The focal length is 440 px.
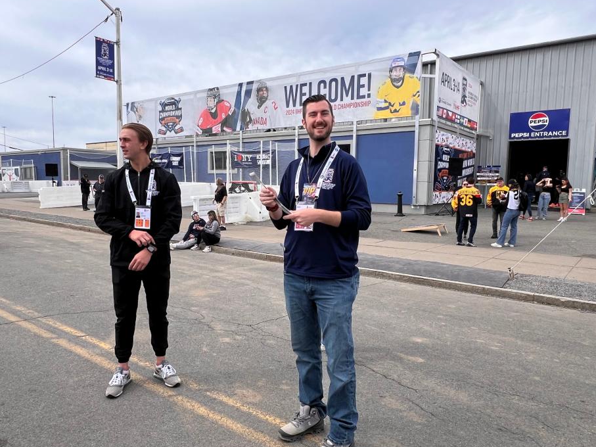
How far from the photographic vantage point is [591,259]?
9634mm

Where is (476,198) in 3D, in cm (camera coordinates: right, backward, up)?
(466, -1165, 64)

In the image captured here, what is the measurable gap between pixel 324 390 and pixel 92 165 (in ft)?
160

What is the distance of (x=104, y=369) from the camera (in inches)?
151

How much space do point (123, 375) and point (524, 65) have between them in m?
26.4

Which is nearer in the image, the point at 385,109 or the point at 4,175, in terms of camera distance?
the point at 385,109

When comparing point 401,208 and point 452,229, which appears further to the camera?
point 401,208

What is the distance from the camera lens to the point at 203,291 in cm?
676

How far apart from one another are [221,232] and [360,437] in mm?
11544

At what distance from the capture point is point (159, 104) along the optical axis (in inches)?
1150

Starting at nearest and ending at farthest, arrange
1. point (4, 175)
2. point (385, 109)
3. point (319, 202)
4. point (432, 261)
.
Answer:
point (319, 202) < point (432, 261) < point (385, 109) < point (4, 175)

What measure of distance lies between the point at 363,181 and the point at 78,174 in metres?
49.5

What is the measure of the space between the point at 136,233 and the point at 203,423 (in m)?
1.42

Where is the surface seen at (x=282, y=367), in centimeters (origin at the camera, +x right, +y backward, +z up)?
(-14, -397, -129)

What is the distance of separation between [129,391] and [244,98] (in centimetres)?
2261

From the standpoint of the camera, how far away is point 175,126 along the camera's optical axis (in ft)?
92.8

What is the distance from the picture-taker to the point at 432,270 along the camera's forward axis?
835 cm

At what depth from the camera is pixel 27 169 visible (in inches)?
1873

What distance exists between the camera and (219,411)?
10.4 feet

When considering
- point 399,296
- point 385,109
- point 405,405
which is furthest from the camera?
point 385,109

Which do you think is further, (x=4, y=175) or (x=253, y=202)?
(x=4, y=175)

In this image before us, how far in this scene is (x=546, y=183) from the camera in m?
18.2

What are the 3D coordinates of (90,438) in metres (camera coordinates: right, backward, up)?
(-1.32, -2.80, -1.37)
